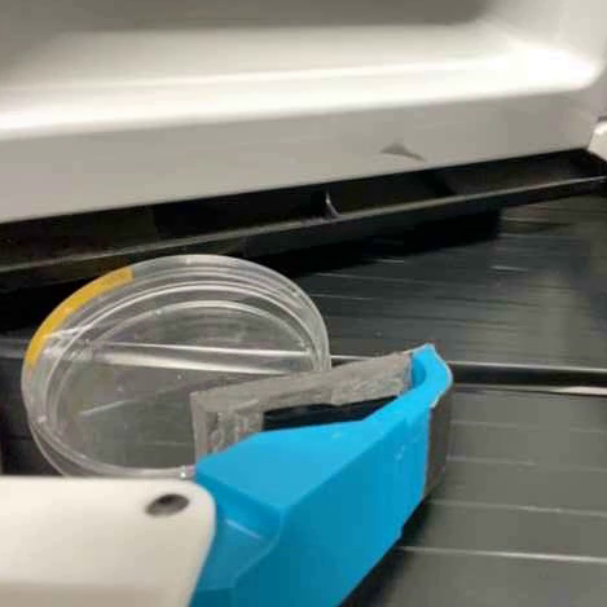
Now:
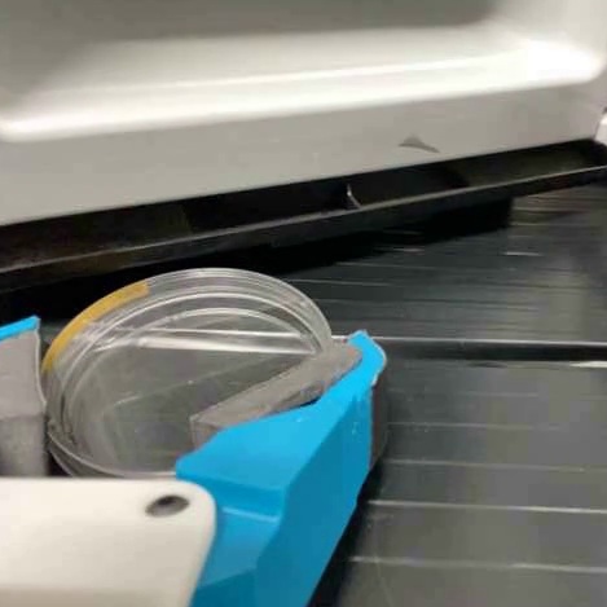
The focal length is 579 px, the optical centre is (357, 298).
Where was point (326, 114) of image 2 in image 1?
[305, 118]
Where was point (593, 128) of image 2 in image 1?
[586, 138]
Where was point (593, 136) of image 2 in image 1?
[586, 146]
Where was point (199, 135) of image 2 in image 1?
[168, 138]
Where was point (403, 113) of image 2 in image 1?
[387, 118]
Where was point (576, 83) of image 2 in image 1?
[570, 90]
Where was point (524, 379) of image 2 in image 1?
[507, 406]
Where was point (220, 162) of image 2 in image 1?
[190, 167]
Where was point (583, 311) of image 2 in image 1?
[570, 331]
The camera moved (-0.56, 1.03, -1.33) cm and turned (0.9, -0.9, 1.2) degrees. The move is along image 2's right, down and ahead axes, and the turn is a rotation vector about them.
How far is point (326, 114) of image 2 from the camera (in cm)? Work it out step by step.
Same point in image 1: (305, 118)
Lens distortion: small
With the camera's turn undone = (305, 118) rotated by (-0.9, 0.9, -1.2) degrees = (311, 129)
Shift in x = 311 - 326 = -15 px
Pixels from centre = 311 - 357 = -46 px
Depth = (focal length * move right - pixels from centre * move ahead) / shift = (579 * (-0.56) - (-46) * (-1.33)) / (-15) = (-324.24 - 61.18) / (-15) = -385.42 / (-15) = 25.7 cm
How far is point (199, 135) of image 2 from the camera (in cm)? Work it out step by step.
Same point in image 1: (168, 138)
Lens distortion: small
With the camera's turn undone = (168, 138) rotated by (-0.9, 0.9, -1.2) degrees = (176, 152)
Shift in x = 176 - 199 = -23 px
Pixels from centre = 176 - 357 = -181 px
Depth = (focal length * move right - pixels from centre * move ahead) / shift = (579 * (-0.56) - (-181) * (-1.33)) / (-23) = (-324.24 - 240.73) / (-23) = -564.97 / (-23) = 24.6 cm
